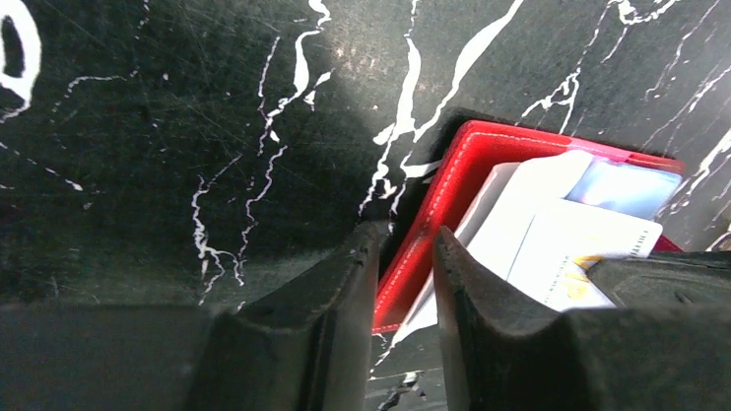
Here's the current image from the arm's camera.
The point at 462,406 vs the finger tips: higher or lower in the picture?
lower
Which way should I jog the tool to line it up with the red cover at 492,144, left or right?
right
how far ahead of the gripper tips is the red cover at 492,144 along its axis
1.9cm
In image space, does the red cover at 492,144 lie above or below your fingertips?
above
